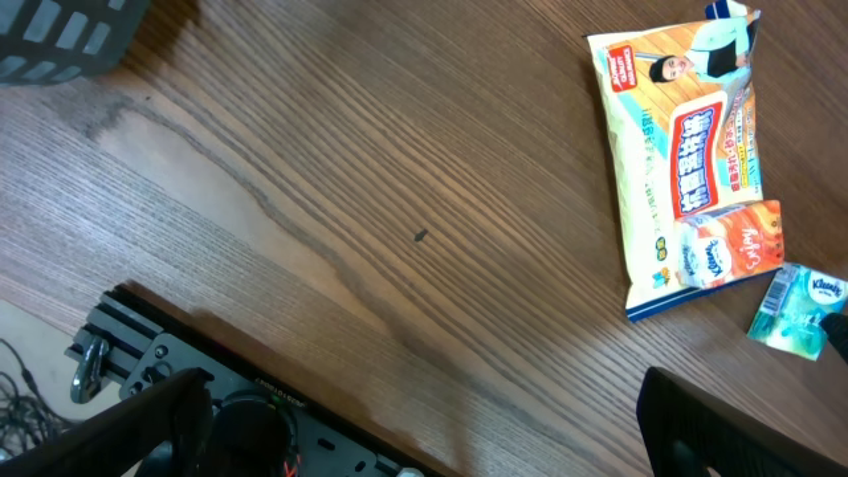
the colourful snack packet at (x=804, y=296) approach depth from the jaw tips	23.3 centimetres
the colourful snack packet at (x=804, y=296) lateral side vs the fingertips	Right
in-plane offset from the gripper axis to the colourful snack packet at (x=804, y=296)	Right: 32.2 centimetres, then down: 12.9 centimetres
